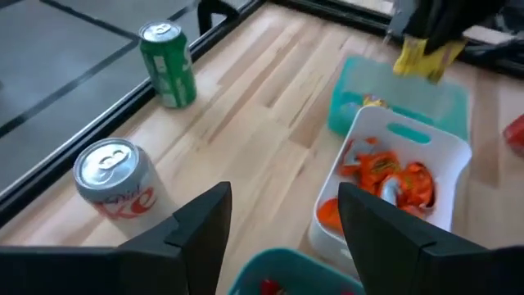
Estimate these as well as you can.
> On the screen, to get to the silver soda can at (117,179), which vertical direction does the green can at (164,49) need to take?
down
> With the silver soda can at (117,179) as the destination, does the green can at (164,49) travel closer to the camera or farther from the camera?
closer
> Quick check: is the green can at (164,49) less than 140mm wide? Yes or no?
Yes
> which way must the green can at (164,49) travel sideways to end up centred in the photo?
right
